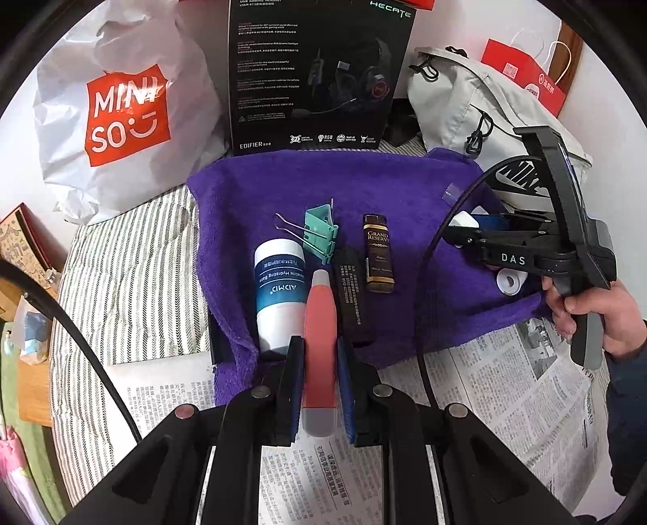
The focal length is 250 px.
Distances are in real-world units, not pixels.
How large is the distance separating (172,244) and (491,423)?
12.80 inches

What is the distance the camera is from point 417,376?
0.16 meters

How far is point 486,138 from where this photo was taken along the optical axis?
23.8cm

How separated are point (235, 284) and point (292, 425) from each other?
11.5cm

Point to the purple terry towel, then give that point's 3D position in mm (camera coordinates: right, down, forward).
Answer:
(404,189), at (101, -109, 269)

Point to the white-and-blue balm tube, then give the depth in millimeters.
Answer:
(278, 291), 145 millimeters

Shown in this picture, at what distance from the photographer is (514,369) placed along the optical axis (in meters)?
0.17

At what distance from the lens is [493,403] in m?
0.15

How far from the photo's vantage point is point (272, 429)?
6.8cm

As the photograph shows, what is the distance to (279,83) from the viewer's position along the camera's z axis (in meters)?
0.21

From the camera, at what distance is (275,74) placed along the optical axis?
19.9cm

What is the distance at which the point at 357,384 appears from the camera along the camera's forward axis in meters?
0.08

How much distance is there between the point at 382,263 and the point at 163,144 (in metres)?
0.23

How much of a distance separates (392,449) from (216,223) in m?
0.18

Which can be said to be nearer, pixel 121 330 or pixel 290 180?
pixel 121 330

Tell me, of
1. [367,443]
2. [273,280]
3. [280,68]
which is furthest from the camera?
[280,68]

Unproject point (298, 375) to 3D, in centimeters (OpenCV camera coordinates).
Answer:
(-0.8, 3.7, 9.1)

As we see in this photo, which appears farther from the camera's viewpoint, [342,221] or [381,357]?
[342,221]

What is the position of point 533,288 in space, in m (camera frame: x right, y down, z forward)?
(0.243, 0.010, 0.205)
